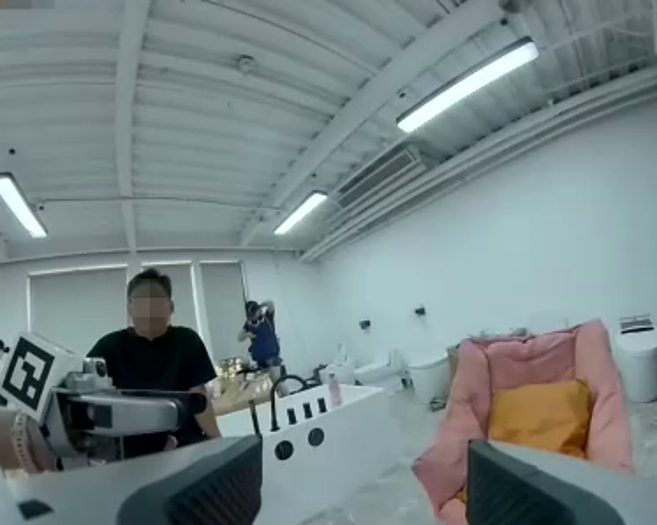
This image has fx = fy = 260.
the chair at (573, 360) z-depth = 72 cm.
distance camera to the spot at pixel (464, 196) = 299 cm.
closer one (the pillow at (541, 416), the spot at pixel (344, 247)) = The pillow at (541, 416).
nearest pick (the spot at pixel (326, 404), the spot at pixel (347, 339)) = The spot at pixel (326, 404).
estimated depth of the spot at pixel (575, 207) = 195 cm.
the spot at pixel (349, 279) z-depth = 465 cm.
